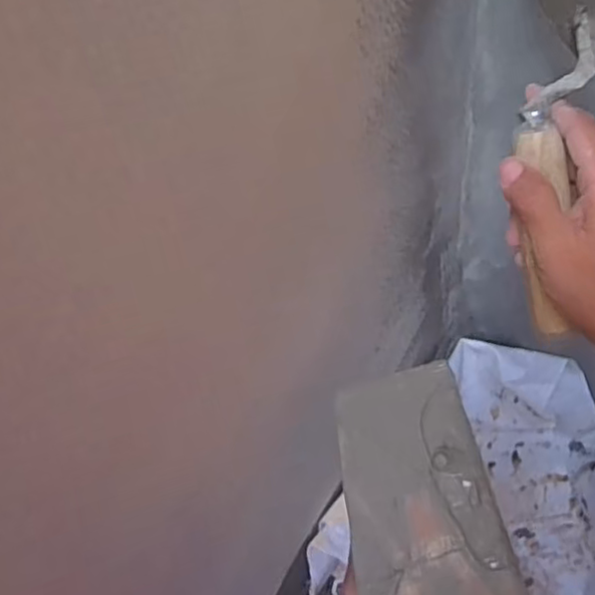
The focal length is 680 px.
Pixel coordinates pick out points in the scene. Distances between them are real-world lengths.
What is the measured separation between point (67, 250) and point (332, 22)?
0.514ft

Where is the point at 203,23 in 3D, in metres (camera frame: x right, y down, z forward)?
(-0.028, -0.086, 0.222)

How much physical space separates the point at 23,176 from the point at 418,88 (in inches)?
11.30

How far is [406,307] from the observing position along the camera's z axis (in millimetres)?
585

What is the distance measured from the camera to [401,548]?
349 millimetres

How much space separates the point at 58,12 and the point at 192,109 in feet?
0.199

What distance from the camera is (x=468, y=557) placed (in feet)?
1.099

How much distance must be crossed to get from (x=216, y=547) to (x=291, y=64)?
261 mm

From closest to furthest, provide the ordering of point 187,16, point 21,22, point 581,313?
point 21,22 → point 187,16 → point 581,313

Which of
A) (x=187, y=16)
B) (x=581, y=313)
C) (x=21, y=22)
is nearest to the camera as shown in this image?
(x=21, y=22)

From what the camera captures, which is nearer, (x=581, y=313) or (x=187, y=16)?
(x=187, y=16)

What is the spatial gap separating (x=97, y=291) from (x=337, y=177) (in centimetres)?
16.8

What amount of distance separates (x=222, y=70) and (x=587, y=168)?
0.199 meters

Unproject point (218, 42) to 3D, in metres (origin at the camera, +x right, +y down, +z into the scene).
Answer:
(-0.025, -0.084, 0.232)

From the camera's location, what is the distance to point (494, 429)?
75.6 centimetres

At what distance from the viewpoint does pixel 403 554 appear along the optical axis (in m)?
0.347

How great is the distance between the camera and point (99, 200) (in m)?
0.215

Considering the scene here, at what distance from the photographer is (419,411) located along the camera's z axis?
390mm

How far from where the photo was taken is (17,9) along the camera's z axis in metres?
0.169

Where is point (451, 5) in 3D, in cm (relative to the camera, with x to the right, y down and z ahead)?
(9.6, -17.9, 41.1)

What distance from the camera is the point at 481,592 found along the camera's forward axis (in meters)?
0.323

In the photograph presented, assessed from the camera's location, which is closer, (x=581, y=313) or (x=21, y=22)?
(x=21, y=22)
